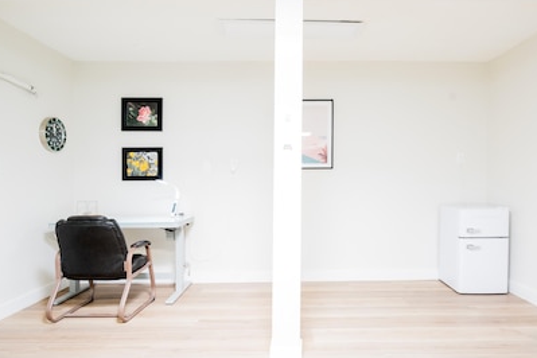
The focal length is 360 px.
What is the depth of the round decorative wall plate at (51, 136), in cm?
341.8
